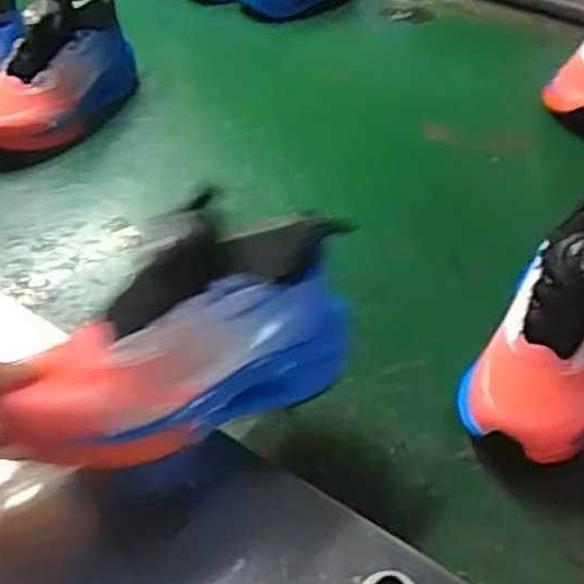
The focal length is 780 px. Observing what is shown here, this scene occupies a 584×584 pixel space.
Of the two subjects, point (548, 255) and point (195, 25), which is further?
point (195, 25)

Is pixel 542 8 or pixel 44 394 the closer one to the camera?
pixel 44 394

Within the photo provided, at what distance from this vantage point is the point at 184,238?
452 mm

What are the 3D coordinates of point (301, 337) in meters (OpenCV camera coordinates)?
(0.005, 0.028, 0.484)

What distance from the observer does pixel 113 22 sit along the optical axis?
31.20 inches

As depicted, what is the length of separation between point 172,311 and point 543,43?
74.1 cm

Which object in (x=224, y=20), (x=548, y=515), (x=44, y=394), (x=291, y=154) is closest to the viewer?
(x=44, y=394)

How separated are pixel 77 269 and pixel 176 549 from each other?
0.889ft

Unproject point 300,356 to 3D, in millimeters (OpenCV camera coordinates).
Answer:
(5, 39, 487)

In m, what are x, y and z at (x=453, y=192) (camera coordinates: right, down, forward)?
(0.155, -0.096, 0.755)

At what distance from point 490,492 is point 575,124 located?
1.562 feet

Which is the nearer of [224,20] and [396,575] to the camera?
[396,575]

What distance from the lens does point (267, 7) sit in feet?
3.246

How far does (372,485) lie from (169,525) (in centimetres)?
13.4

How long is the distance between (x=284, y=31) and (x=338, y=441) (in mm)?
634

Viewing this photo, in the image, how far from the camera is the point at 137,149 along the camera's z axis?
786 millimetres

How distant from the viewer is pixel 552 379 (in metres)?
0.548

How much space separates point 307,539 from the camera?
1.544 feet

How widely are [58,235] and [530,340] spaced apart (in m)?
0.401

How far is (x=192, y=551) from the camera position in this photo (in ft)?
1.547

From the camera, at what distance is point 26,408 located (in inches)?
16.48

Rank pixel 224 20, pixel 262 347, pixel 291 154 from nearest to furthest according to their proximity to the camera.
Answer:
pixel 262 347 < pixel 291 154 < pixel 224 20

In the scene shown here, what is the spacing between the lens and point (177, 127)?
0.825 m
